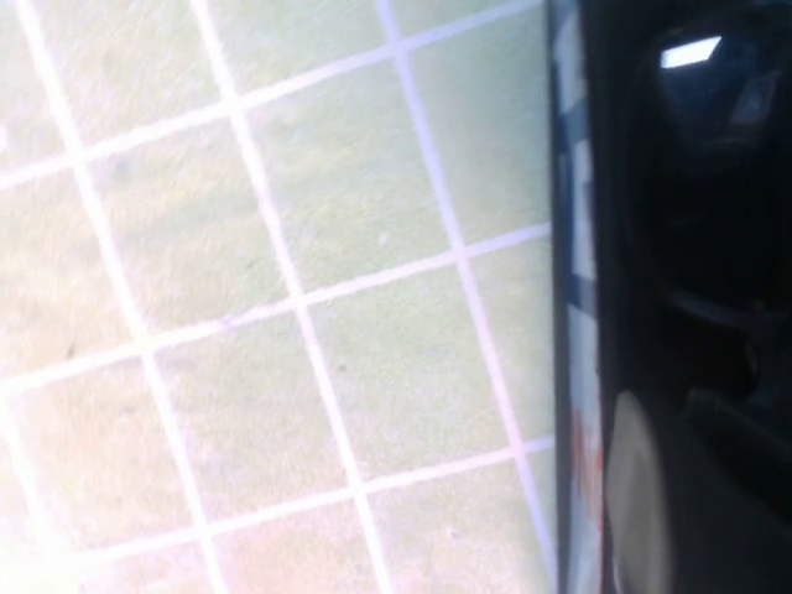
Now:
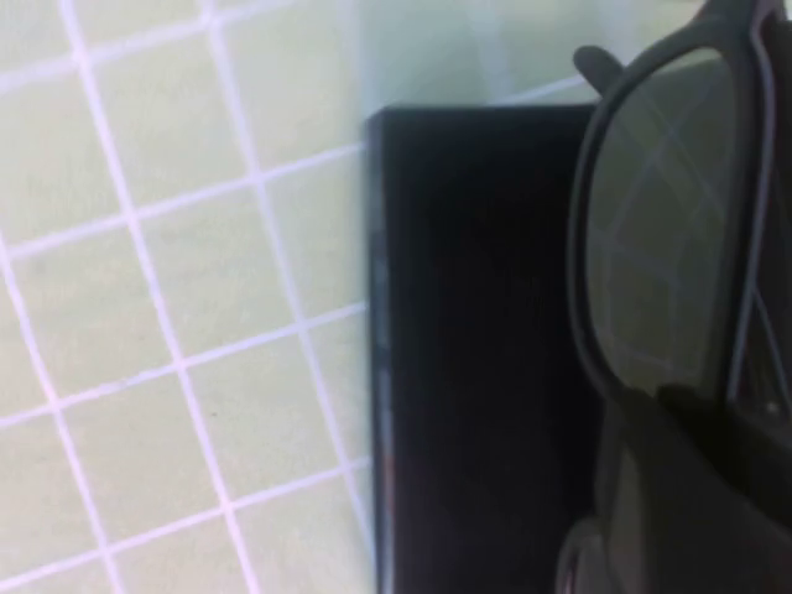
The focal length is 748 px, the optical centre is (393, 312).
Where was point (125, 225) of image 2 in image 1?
[227, 117]
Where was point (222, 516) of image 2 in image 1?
[351, 500]
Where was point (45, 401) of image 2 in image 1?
[131, 339]
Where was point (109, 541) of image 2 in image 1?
[208, 519]
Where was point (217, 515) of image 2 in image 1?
[345, 498]
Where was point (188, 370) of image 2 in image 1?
[310, 309]
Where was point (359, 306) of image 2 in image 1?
[541, 228]
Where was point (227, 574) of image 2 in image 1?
[356, 573]
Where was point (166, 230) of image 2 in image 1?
[281, 119]
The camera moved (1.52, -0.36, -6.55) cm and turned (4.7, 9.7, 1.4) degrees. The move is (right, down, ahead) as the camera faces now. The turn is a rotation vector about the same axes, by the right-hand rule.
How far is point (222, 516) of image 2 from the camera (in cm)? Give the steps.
In image 1: (351, 500)
Lens distortion: small
With the camera's turn undone = (351, 500) rotated by (-4.7, -9.7, -1.4) degrees = (224, 575)
Disparity in y = 575 - 516 = 59 px
Pixels from centre = 575 - 312 = 263 px
Depth = (focal length * move down - pixels from centre * move ahead) / disparity = (748 * (-0.36) - 263 * (-6.55)) / 59 = (-269.28 - (-1722.65)) / 59 = 1453.37 / 59 = 24.6 cm
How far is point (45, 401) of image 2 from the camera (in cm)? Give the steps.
In image 1: (131, 339)
Lens distortion: small
With the camera's turn undone = (131, 339) rotated by (-4.7, -9.7, -1.4) degrees = (-23, 414)
Disparity in x = -23 - 45 = -68 px
Pixels from centre = -23 - 393 = -416 px
Depth = (focal length * move right - pixels from centre * move ahead) / disparity = (748 * 1.52 - (-416) * (-6.55)) / (-68) = (1136.96 - 2724.8) / (-68) = -1587.84 / (-68) = 23.4 cm
